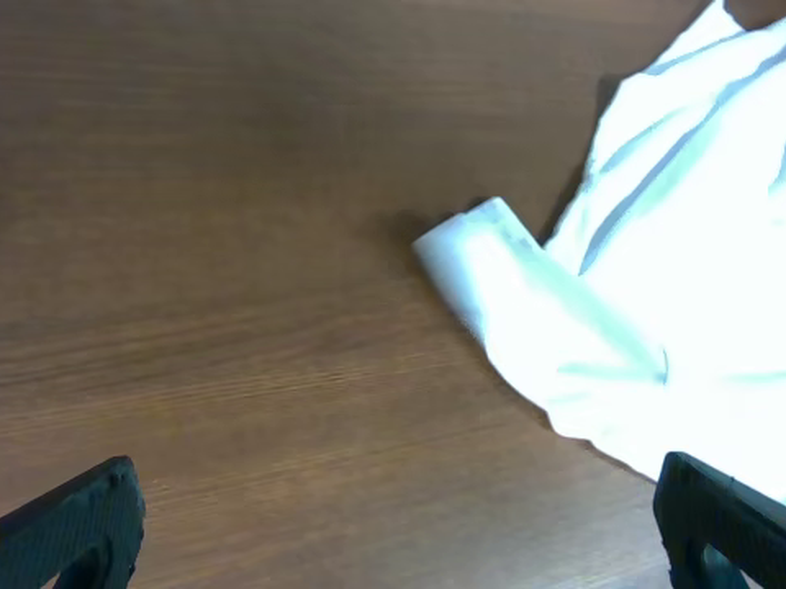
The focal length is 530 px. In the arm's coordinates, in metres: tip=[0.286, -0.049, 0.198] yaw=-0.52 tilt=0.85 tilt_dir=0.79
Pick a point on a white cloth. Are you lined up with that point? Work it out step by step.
White cloth: pixel (704, 346)
Going straight down, the gripper lands at: (287, 489)
Gap right in the picture ≈ 0.307 m
Gap up in the picture ≈ 0.106 m
Picture right, in the arm's axes = (cos(yaw), sin(yaw)) = (cos(-0.52), sin(-0.52)) = (0.868, -0.497)
Picture up, in the arm's axes = (-sin(yaw), cos(yaw)) = (0.497, 0.868)
Move = gap right × picture right + gap up × picture up = 0.307 × (0.868, -0.497) + 0.106 × (0.497, 0.868) = (0.319, -0.061) m
Target = tip + move = (0.286, -0.049) + (0.319, -0.061) = (0.605, -0.110) m
Distance to move = √(0.319² + (-0.061)²) = 0.325 m
Lined up (within 0.02 m)? 0.325 ≥ 0.02, so no
